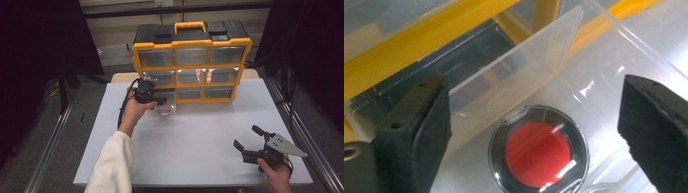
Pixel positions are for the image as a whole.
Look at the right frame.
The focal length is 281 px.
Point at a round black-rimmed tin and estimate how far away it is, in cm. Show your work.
Pixel: (539, 155)
Edge pixels: (490, 155), (586, 155)
Span in pixels = 586 − 490 = 96 px
Physical span ≈ 6.0 cm
Depth = focal length × physical span / span in pixels = 281 × 6.0 / 96 = 17.6 cm
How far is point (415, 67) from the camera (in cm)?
21.1
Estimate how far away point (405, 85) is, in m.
0.204
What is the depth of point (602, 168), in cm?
19.9
